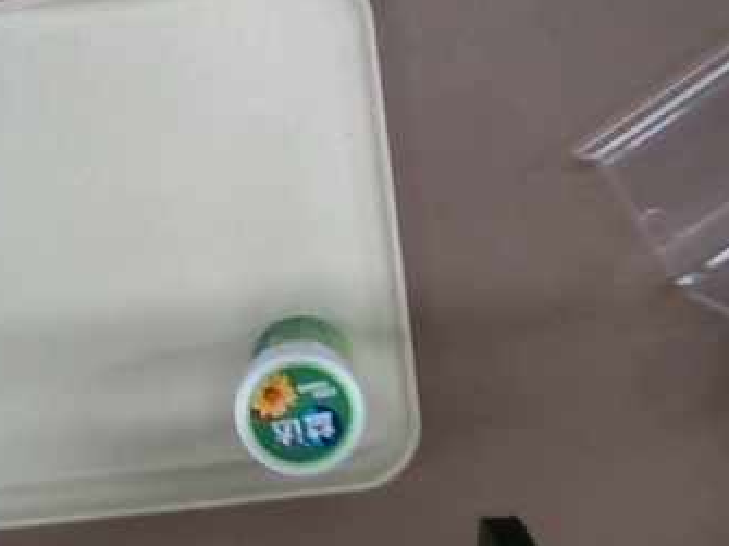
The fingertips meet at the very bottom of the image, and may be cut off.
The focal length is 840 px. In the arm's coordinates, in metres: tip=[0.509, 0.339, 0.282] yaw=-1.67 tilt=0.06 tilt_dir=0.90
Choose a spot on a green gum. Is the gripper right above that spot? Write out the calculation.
Green gum: pixel (301, 407)
Where the gripper would land: (302, 288)
Offset right in the picture ≈ 0.003 m
Offset up in the picture ≈ -0.031 m
Picture right, in the arm's axes = (cos(yaw), sin(yaw)) = (cos(-1.67), sin(-1.67)) = (-0.099, -0.995)
Picture up, in the arm's axes = (-sin(yaw), cos(yaw)) = (0.995, -0.099)
Move = offset right × picture right + offset up × picture up = 0.003 × (-0.099, -0.995) + (-0.031) × (0.995, -0.099) = (-0.031, 0.000) m
Goal = tip + move = (0.509, 0.339) + (-0.031, 0.000) = (0.478, 0.339) m
Length of the move = √((-0.031)² + 0.000²) = 0.031 m
Lined up (within 0.02 m)? 0.031 ≥ 0.02, so no
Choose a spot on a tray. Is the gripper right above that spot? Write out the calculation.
Tray: pixel (22, 259)
Where the gripper would land: (302, 288)
Offset right in the picture ≈ -0.146 m
Offset up in the picture ≈ 0.018 m
Picture right, in the arm's axes = (cos(yaw), sin(yaw)) = (cos(-1.67), sin(-1.67)) = (-0.099, -0.995)
Picture up, in the arm's axes = (-sin(yaw), cos(yaw)) = (0.995, -0.099)
Move = offset right × picture right + offset up × picture up = -0.146 × (-0.099, -0.995) + 0.018 × (0.995, -0.099) = (0.032, 0.143) m
Goal = tip + move = (0.509, 0.339) + (0.032, 0.143) = (0.541, 0.482) m
Length of the move = √(0.032² + 0.143²) = 0.147 m
Lined up (within 0.02 m)? 0.147 ≥ 0.02, so no
